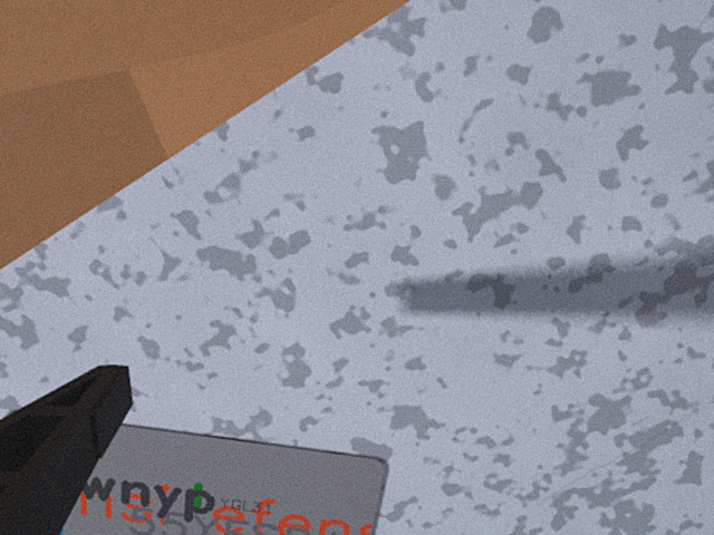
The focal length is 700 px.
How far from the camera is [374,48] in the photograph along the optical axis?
0.12 m

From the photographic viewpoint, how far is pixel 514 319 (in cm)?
14.3

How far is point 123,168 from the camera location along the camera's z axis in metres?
0.13

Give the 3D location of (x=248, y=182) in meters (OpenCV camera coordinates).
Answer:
(-0.021, -0.016, 0.132)

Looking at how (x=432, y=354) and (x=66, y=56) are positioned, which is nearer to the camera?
(x=66, y=56)

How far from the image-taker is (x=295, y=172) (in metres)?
0.13

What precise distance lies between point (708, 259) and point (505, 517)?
0.07 metres

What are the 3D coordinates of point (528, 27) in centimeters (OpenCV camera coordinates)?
(3.0, -4.2, 12.0)

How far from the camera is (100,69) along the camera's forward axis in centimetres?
12.5

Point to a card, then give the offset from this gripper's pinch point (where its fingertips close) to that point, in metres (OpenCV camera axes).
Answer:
[223,488], offset (-0.042, 0.032, 0.050)

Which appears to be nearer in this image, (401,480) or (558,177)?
(558,177)

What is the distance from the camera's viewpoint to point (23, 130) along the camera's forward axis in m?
0.13

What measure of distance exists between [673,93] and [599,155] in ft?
0.05

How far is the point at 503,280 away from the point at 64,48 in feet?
0.30

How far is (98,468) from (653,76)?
14.2 cm

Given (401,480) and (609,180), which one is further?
(401,480)

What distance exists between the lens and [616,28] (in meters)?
0.12

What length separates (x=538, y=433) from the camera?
6.09 inches
